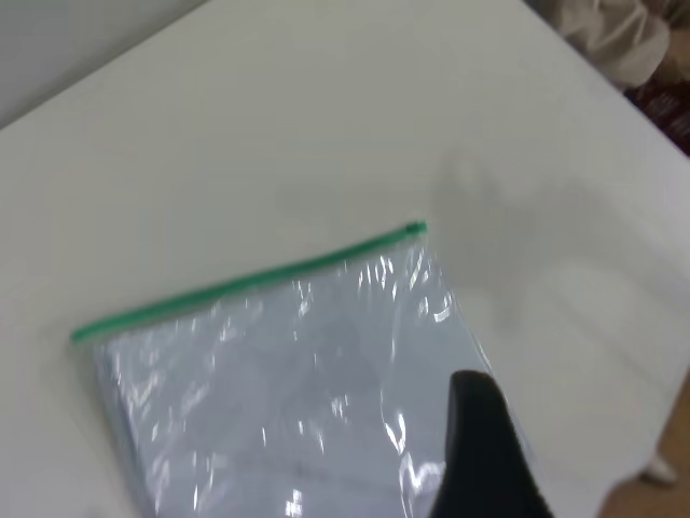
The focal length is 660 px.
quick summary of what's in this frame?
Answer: A clear plastic zip bag with a green seal lies on a white surface, with a dark gripper finger at the bottom and part of a person's sleeve at the top right.
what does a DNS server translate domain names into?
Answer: IP addresses
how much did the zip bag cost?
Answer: can't tell from the photo
depth check: the spot at column 114, row 414 vs the spot at column 478, row 355, which is farther
Answer: the spot at column 478, row 355
Depth to the bag at column 268, row 389, please.
Answer: 52.1 cm
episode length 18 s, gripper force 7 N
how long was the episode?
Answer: The episode was 18 s long.
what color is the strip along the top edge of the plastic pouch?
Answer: green
